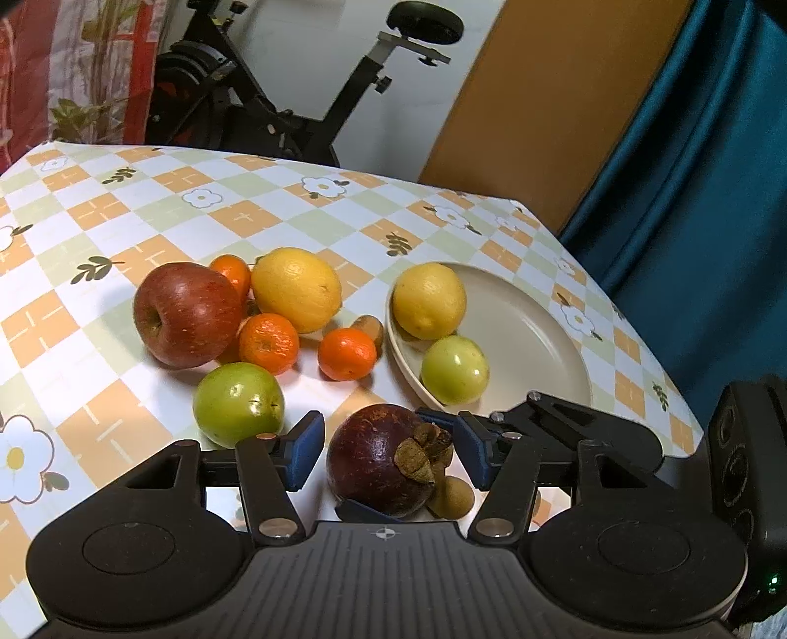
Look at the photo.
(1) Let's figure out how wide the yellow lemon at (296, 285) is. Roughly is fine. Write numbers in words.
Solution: Sixty-one millimetres.
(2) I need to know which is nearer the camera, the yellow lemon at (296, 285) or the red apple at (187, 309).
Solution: The red apple.
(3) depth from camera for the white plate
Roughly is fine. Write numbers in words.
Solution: Three hundred twenty-five millimetres.
